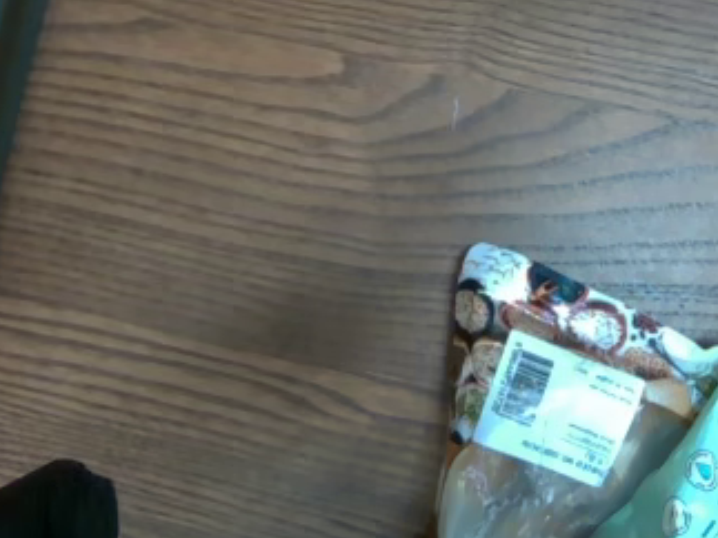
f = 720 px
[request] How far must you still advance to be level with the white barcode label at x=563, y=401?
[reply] Approximately 12.3 centimeters.
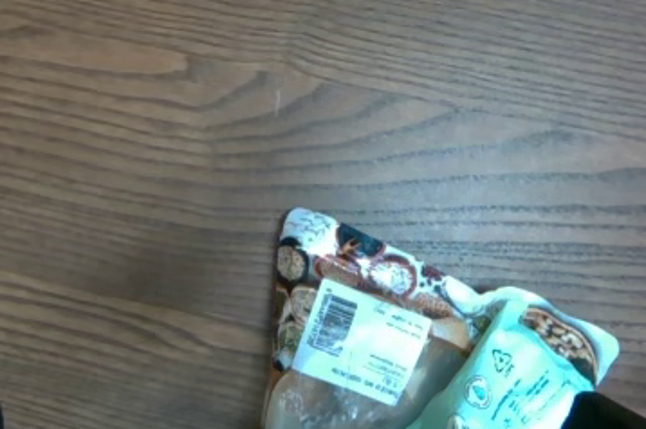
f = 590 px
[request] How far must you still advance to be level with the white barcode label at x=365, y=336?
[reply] Approximately 12.3 centimeters.
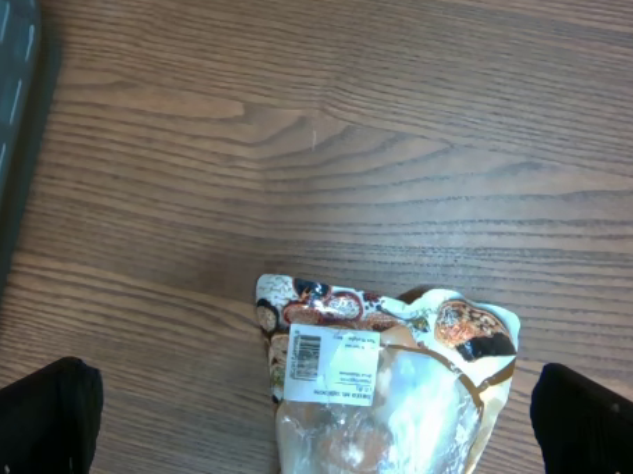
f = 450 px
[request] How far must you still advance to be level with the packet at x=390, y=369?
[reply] Approximately 11.6 centimeters.
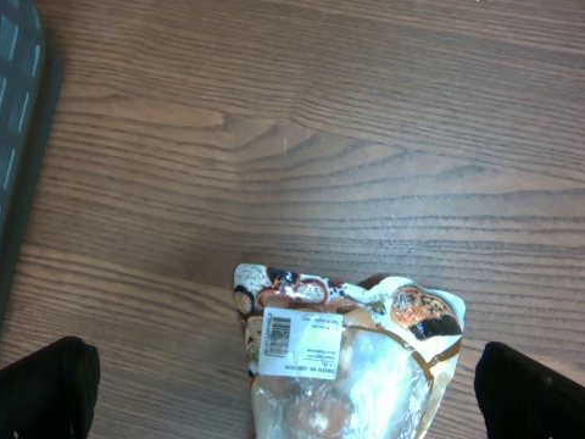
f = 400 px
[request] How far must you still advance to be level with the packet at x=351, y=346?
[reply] Approximately 11.6 centimeters.
